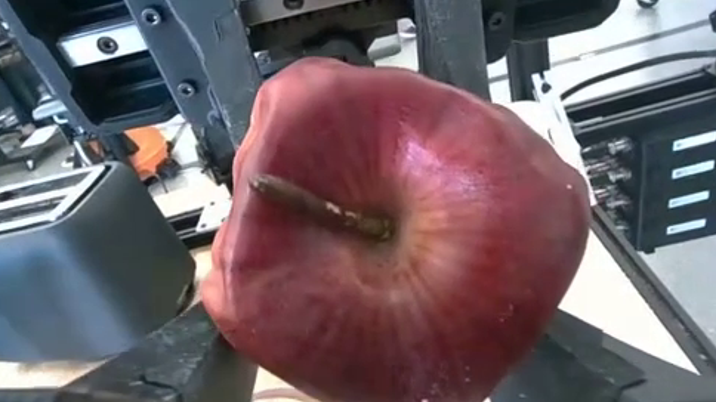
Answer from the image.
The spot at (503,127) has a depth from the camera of 7.1 centimetres.
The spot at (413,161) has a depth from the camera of 6.8 centimetres.
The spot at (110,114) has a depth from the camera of 15.9 centimetres.
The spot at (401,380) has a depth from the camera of 6.7 centimetres.
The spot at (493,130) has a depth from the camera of 7.0 centimetres.
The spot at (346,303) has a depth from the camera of 6.7 centimetres.
